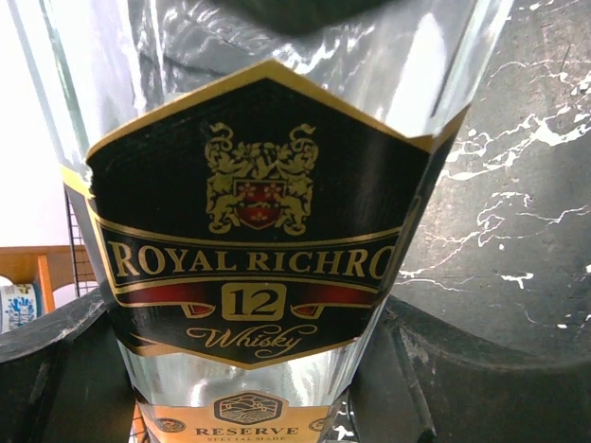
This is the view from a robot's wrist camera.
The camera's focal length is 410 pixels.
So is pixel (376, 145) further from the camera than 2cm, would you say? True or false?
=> True.
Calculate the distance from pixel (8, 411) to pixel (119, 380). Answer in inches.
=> ~2in.
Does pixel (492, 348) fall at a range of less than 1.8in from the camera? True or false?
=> False.
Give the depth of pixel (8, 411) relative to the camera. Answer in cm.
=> ~6cm.
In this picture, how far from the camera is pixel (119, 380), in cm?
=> ~11cm.
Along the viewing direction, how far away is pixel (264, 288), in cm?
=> ~7cm.
